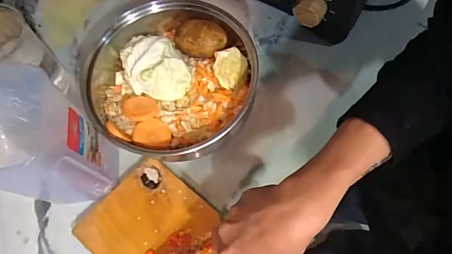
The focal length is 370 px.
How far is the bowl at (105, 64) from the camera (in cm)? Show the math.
Endpoints: (77, 74), (259, 74)
Real span ≈ 23.6 cm
Span in the image = 259 - 77 = 182 px
Depth = focal length * real span / span in the image = 370 * 23.6 / 182 = 48.0 cm
